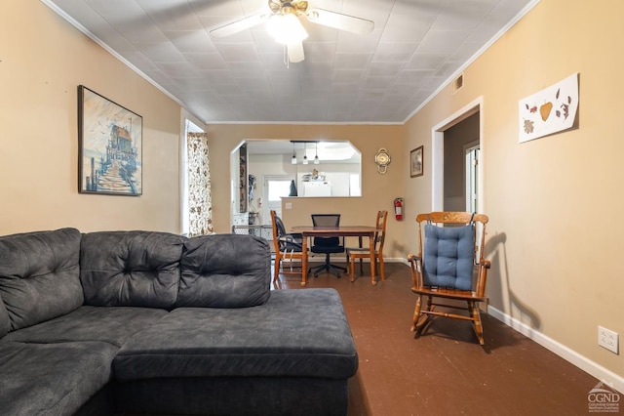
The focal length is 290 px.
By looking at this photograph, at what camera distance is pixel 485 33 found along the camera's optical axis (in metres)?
2.60

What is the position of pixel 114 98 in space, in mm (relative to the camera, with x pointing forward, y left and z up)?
(2871, 1975, 1097)

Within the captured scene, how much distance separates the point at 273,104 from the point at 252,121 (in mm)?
981

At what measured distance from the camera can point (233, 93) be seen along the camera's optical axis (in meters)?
3.96

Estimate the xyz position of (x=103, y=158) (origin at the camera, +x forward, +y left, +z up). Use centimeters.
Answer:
(267, 194, 46)

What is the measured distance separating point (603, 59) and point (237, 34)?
2648mm

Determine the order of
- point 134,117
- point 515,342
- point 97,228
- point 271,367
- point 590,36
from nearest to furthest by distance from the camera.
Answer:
point 271,367 → point 590,36 → point 515,342 → point 97,228 → point 134,117

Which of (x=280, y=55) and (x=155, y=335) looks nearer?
(x=155, y=335)

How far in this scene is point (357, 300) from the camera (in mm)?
3199

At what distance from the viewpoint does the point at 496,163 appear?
2.69 m

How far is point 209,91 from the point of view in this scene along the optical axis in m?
3.90

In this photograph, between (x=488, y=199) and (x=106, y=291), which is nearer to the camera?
(x=106, y=291)

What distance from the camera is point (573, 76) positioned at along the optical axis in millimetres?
1855

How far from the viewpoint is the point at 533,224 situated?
222cm

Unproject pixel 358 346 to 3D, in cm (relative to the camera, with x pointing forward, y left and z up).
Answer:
(215, -35, -103)

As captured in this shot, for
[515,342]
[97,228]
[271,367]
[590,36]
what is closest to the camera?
[271,367]

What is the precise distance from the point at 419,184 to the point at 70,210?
14.4 feet

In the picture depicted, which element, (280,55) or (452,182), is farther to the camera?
(452,182)

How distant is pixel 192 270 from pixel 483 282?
2.09 metres

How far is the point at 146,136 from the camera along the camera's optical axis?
11.2ft

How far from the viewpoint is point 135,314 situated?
5.57 feet

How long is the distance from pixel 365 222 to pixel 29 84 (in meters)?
4.74

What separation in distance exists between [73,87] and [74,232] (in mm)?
1296
